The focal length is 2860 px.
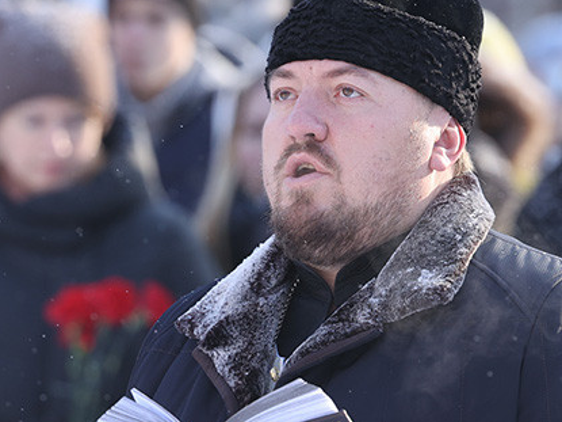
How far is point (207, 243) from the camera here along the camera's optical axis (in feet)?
30.9

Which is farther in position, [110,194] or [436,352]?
[110,194]

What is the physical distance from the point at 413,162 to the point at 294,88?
24cm

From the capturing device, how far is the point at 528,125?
10523 millimetres

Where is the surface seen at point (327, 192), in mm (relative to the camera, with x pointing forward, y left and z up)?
(4294, -69, 28)

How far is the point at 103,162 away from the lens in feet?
28.3

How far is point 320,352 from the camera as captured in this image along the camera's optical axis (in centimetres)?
418

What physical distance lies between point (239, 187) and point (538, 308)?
571cm

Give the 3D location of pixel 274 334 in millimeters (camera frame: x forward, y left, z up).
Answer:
(4503, 11, -194)

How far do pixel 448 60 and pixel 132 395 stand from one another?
2.36ft

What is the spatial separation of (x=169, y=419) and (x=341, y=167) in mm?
542

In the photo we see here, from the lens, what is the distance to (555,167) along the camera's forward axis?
8.15m

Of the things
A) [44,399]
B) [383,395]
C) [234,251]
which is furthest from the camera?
[234,251]

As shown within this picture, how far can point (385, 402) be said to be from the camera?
4.09 meters

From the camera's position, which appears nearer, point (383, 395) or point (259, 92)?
point (383, 395)

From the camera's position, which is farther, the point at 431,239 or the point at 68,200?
the point at 68,200

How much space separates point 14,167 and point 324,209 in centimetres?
435

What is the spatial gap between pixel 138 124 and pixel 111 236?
0.99 meters

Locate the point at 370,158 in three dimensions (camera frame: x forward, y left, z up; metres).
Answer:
(4.30, -0.13, 0.08)

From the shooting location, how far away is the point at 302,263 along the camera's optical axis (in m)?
4.50

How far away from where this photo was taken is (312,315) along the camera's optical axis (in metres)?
4.55

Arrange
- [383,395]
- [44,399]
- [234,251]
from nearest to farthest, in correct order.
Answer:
[383,395] < [44,399] < [234,251]

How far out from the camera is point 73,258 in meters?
8.37
